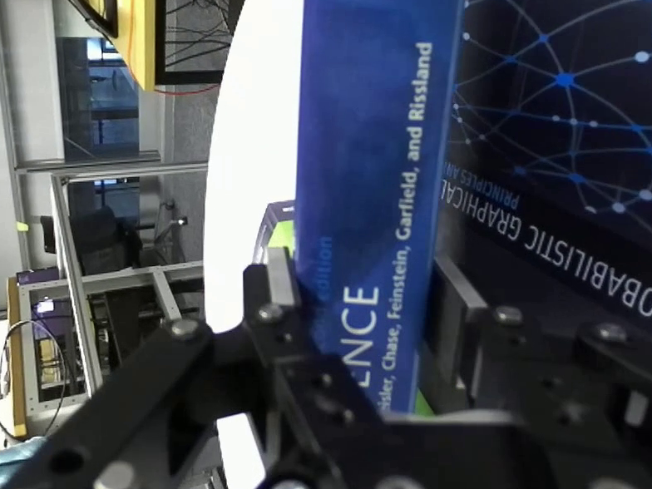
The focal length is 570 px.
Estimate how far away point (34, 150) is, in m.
4.061
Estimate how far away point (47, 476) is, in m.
0.082
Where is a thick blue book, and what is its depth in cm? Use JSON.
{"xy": [377, 124], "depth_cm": 13.1}
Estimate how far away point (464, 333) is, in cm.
12.8
